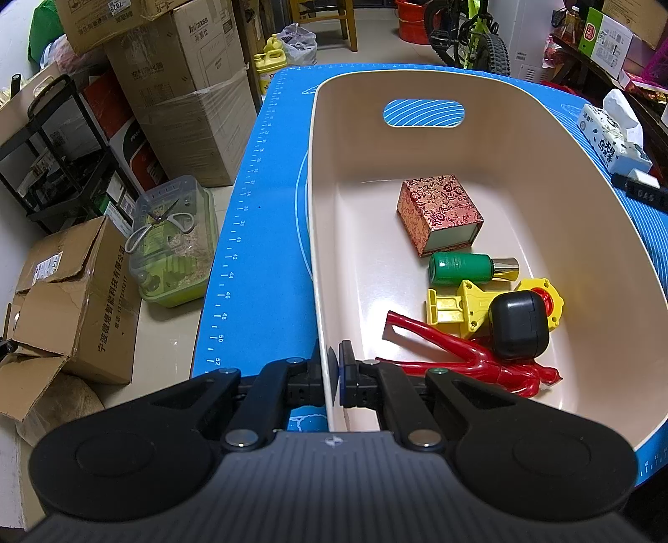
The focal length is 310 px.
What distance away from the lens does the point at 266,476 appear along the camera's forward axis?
4.8 cm

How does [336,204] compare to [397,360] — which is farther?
[336,204]

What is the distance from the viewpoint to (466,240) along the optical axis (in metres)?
0.254

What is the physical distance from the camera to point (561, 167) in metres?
0.199

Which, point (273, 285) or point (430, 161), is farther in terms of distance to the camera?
point (430, 161)

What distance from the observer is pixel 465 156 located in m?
0.293

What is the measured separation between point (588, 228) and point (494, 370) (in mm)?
133

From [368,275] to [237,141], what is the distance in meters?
0.907

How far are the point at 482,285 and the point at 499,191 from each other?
0.126m

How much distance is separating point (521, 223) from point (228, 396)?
30.0 cm

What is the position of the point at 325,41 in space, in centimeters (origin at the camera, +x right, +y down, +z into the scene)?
(-6.8, -158.4, 171.2)

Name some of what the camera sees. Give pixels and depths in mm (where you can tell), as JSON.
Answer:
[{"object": "beige bin", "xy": [417, 87], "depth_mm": 240}, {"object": "green bottle", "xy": [461, 268], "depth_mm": 226}, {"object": "black case", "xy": [518, 329], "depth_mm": 186}, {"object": "clear container", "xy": [171, 242]}, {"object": "blue mat", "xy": [259, 233], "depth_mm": 288}, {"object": "tissue box", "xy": [614, 138]}]

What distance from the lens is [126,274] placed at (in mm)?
719

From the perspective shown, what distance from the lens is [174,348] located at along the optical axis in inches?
28.07

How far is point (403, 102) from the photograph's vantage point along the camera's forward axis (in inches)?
15.97

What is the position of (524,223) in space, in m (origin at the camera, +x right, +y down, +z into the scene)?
(0.188, -0.049, 0.267)

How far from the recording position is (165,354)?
0.704 m

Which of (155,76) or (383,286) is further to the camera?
(155,76)
